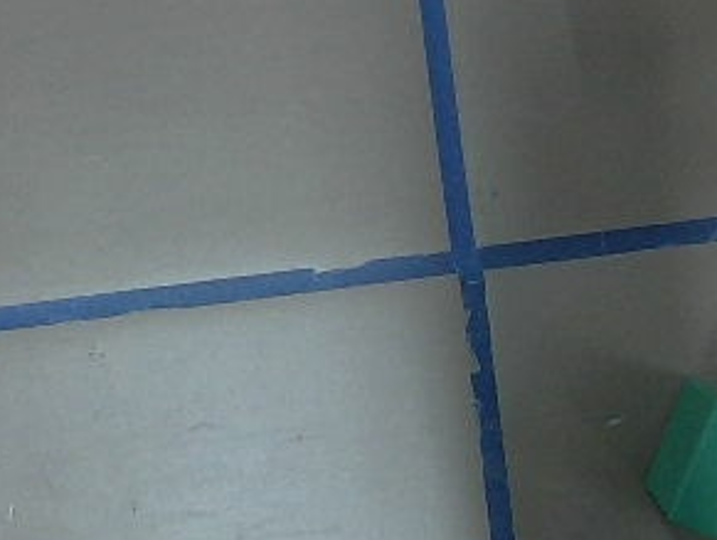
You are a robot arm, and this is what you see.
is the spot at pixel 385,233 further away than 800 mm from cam No.
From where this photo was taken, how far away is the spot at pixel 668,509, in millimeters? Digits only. 425
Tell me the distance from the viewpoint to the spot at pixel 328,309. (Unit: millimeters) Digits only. 471
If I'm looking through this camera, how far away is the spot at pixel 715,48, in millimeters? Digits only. 454
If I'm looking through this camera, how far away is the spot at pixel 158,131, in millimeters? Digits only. 467
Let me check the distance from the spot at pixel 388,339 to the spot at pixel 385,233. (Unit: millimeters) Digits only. 44
